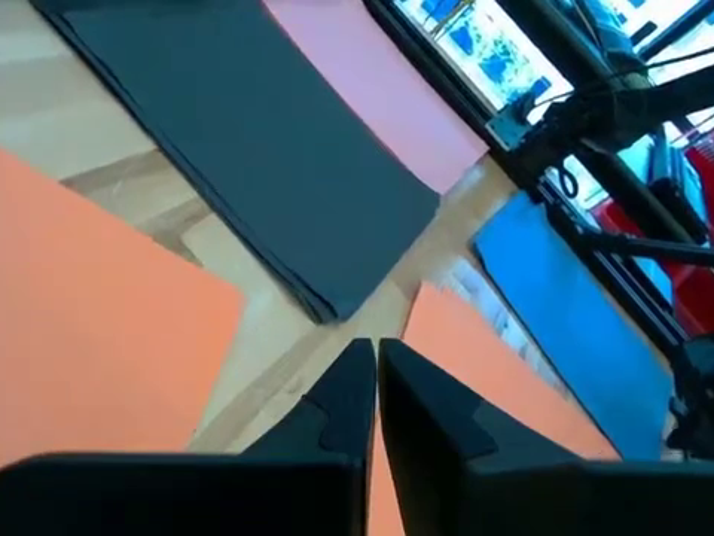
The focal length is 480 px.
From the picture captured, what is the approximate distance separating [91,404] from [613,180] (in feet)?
3.458

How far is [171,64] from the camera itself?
0.372m

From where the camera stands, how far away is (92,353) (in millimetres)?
227

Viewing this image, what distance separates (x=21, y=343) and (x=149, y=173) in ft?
0.451

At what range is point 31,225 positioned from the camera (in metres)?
0.239

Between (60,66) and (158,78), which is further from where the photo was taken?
(158,78)

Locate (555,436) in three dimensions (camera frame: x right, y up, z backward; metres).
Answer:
(0.178, -0.153, -0.446)

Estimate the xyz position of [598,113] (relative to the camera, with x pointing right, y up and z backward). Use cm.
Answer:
(30.4, 19.4, -63.2)

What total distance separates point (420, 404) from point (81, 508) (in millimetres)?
47

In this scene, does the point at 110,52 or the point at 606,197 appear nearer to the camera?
the point at 110,52

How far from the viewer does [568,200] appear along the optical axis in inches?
29.12

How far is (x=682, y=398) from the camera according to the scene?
0.667 meters

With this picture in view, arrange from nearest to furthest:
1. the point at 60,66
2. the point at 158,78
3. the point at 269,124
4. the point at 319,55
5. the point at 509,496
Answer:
the point at 509,496, the point at 60,66, the point at 158,78, the point at 269,124, the point at 319,55

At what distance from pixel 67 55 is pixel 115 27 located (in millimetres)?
58

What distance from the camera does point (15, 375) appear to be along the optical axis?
0.662 ft

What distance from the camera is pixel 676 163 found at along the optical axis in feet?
3.773

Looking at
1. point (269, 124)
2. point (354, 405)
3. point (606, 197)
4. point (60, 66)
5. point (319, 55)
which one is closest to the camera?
point (354, 405)

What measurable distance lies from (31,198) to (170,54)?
0.189 m

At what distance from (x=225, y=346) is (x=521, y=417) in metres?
0.279

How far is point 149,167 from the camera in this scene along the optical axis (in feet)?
1.011

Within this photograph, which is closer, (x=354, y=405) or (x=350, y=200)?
(x=354, y=405)

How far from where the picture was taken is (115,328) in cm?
24.1

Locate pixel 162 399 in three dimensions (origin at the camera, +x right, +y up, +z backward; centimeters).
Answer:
(-10.0, -6.8, -23.8)
